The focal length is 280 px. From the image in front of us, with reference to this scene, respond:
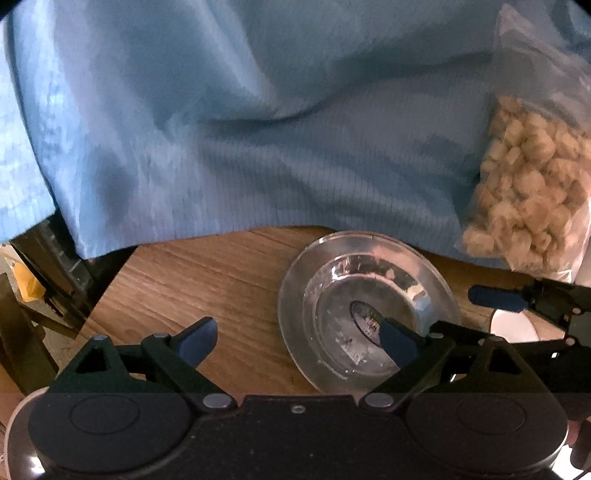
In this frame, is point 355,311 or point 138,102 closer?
point 138,102

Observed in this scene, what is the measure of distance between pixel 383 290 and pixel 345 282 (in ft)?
0.12

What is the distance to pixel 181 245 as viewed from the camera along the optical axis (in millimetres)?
231

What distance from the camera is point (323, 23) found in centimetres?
13.9

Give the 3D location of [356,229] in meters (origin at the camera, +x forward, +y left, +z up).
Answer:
(0.244, -0.052, 0.022)

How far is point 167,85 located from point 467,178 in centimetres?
28.0

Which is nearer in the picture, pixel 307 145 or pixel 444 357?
pixel 444 357

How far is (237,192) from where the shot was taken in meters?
0.24

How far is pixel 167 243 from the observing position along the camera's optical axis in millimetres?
228

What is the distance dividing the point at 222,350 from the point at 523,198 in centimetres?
24.9

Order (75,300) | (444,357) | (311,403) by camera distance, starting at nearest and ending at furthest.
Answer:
(311,403)
(444,357)
(75,300)

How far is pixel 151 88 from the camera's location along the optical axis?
0.480ft

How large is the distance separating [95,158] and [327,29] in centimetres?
17.9

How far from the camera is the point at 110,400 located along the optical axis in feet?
0.16

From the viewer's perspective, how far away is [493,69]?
160 mm

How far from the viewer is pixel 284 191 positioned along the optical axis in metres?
0.24

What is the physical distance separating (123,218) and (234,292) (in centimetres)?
11.3

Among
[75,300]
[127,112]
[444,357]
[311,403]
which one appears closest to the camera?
[311,403]

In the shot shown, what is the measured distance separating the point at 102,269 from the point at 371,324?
0.807 ft

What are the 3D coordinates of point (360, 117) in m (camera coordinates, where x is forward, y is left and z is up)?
(0.232, -0.058, 0.127)

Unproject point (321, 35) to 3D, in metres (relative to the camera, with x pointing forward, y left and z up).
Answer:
(0.148, -0.016, 0.152)

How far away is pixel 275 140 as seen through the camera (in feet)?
0.75

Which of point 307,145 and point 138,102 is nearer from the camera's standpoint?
point 138,102
